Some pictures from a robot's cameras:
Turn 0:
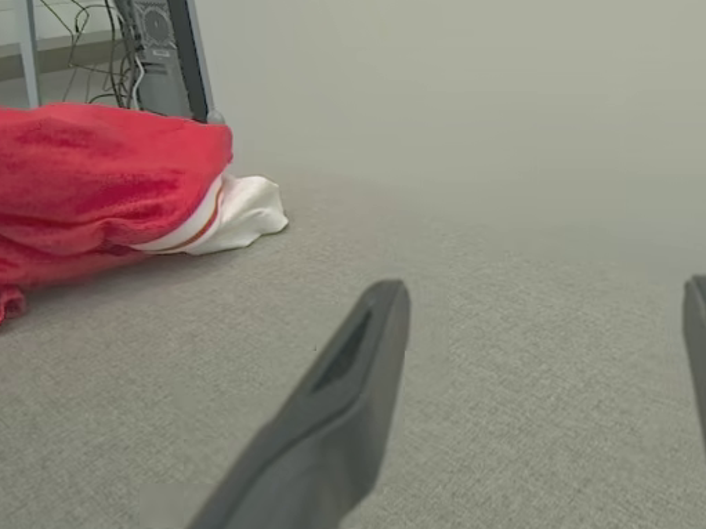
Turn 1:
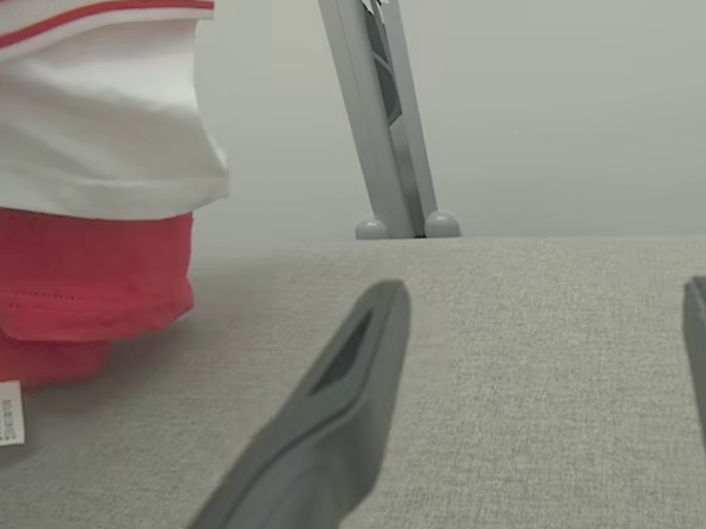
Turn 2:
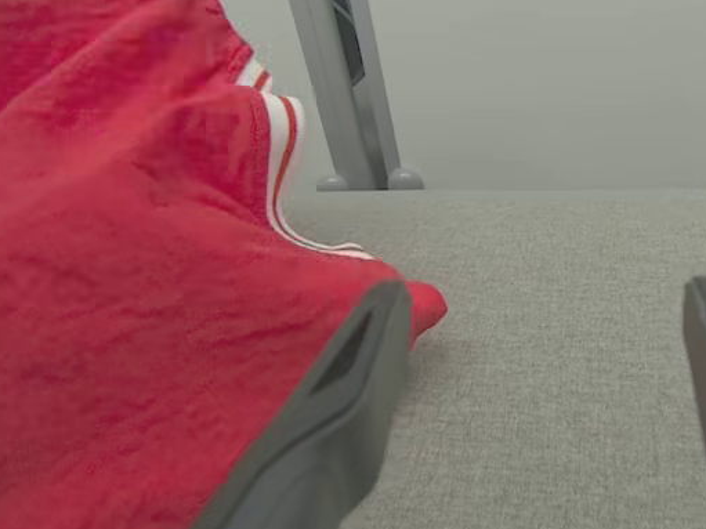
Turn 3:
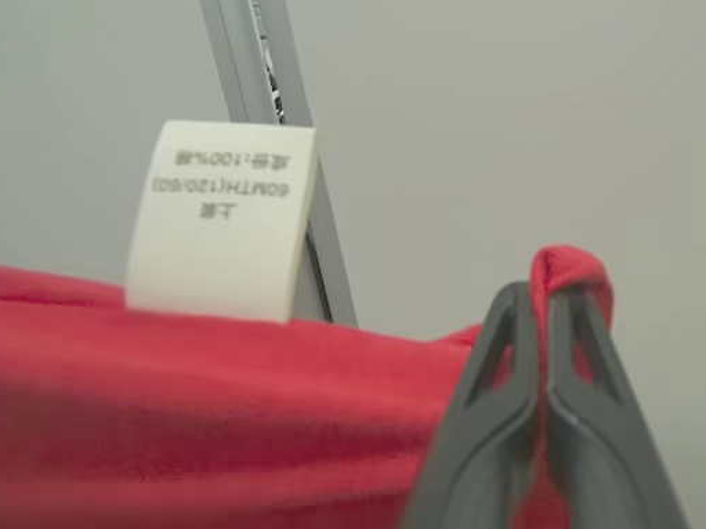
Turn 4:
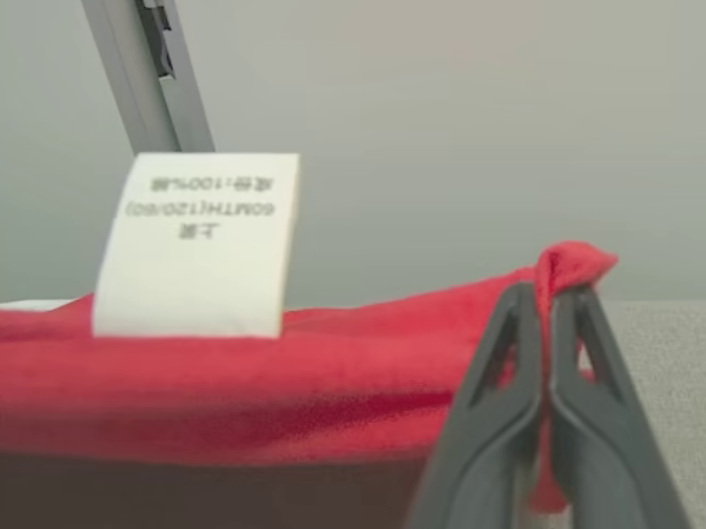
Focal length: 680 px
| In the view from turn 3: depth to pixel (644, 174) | 53.3 cm |
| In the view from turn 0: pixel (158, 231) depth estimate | 41.3 cm |
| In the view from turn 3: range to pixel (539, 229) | 59.9 cm |
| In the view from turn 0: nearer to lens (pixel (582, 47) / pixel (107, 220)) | pixel (107, 220) |
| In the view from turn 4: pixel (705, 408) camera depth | 27.5 cm |
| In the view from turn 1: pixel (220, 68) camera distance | 75.8 cm |
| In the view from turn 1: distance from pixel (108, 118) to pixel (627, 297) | 23.9 cm |
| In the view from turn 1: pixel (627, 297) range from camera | 32.8 cm |
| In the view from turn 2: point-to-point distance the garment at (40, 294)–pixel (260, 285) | 5.4 cm |
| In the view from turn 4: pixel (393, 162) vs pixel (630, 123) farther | pixel (393, 162) |
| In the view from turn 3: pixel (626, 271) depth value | 56.7 cm |
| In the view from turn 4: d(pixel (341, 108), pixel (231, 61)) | 10.3 cm |
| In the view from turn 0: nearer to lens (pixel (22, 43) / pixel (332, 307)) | pixel (332, 307) |
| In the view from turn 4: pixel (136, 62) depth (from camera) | 67.2 cm |
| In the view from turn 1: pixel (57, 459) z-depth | 31.9 cm |
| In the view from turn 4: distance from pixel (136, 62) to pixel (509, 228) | 36.8 cm |
